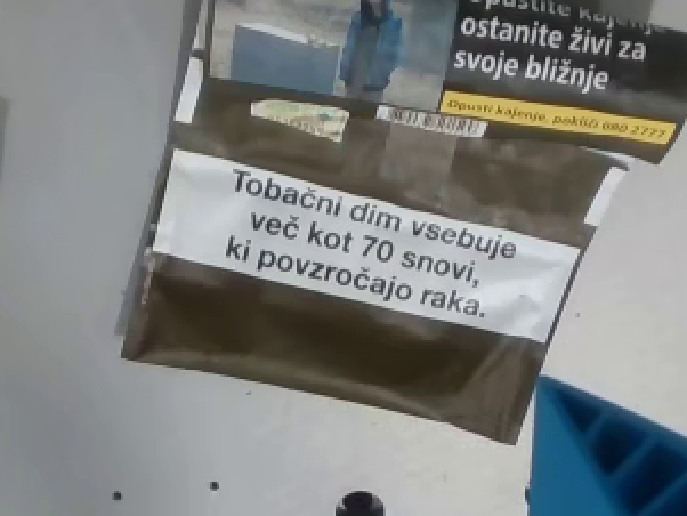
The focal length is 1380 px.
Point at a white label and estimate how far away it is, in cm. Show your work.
Pixel: (240, 218)
Edges: (164, 199), (561, 299)
Size in the image = sqrt((561 - 164)^2 + (299 - 199)^2) = 409 px
Real size: about 13.8 cm
Depth = focal length * real size / size in the image = 1380 * 13.8 / 409 = 46.6 cm
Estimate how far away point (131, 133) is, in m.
0.449
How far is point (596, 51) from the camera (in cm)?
40.4
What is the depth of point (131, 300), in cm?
47.3
